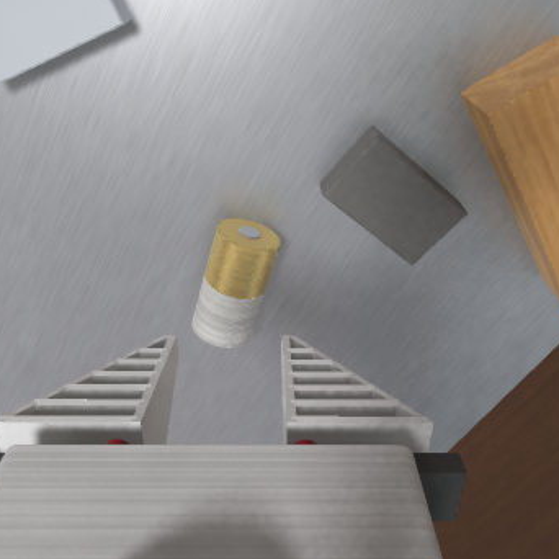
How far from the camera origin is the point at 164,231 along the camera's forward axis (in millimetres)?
307

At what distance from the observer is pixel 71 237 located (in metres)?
0.31

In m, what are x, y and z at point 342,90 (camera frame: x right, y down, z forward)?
(0.029, -0.088, 0.272)

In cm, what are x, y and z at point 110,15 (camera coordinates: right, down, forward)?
(-6.8, -10.7, 23.4)

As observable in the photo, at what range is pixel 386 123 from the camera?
28.1 cm

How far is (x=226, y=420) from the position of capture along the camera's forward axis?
0.38 meters

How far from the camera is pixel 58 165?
0.941ft

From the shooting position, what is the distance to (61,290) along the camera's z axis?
12.76 inches

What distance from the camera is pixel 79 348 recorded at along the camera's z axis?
34.6 centimetres

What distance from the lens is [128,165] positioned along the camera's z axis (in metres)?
0.29
